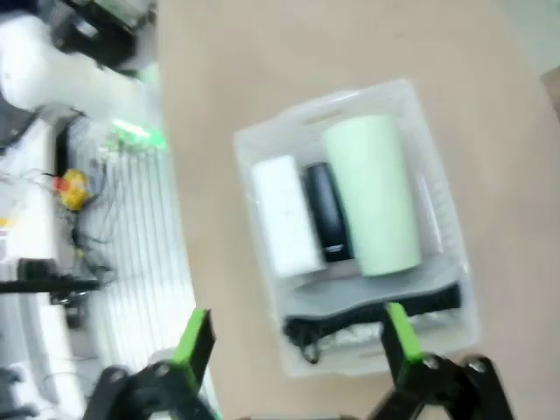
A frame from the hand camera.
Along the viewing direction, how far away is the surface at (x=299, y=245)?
It's 33.4 centimeters away.
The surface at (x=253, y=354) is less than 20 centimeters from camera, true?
no
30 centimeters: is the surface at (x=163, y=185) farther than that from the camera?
yes
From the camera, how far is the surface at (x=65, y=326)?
I'd say 68.6 centimeters.
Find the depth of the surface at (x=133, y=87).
I'd say 61.4 centimeters.
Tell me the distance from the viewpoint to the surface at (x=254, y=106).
It's about 45.9 centimeters away.
